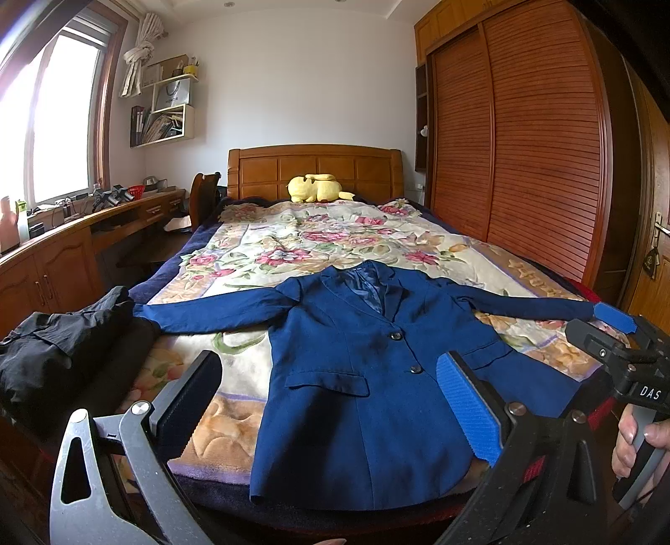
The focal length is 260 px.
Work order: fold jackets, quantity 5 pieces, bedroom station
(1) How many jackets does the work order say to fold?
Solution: The work order says to fold 5 pieces.
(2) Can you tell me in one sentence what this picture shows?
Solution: A blue jacket is spread out on a bed with a floral cover in a bedroom, with black gripper jaws in the foreground.
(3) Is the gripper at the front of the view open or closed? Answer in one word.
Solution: Open
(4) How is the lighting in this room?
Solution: Bright daylight, with the window overexposed
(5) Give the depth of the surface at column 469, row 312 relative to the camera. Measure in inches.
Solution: ~22.2 in
